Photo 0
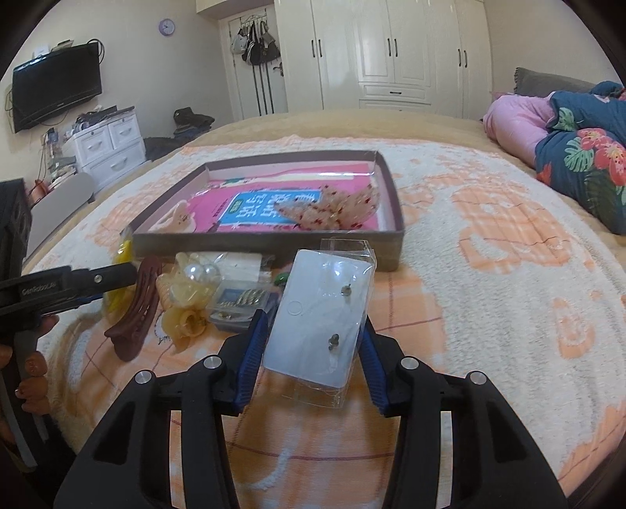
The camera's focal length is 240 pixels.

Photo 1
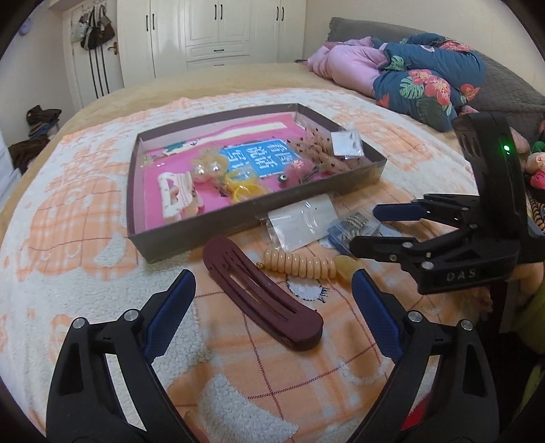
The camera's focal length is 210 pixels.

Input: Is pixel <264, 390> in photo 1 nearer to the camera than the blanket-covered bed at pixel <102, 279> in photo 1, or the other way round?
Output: pixel <264, 390> in photo 1
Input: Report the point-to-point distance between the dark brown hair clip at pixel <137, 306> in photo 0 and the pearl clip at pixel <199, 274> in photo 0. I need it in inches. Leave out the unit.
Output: 4
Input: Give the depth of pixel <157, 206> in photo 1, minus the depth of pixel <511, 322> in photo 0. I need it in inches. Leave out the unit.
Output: 4
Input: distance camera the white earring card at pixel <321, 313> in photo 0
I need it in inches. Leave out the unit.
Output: 4
